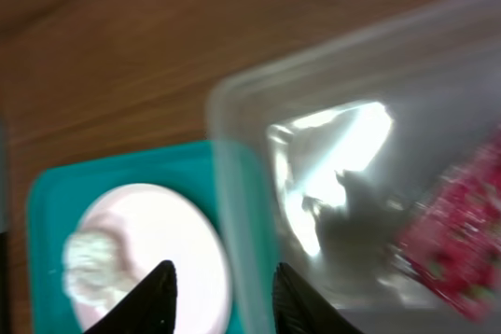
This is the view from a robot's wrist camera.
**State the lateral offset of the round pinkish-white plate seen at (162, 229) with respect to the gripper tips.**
6.2cm left or so.

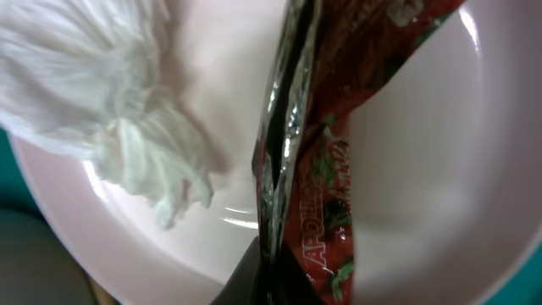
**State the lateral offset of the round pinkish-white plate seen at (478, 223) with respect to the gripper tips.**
7.3cm right or so.

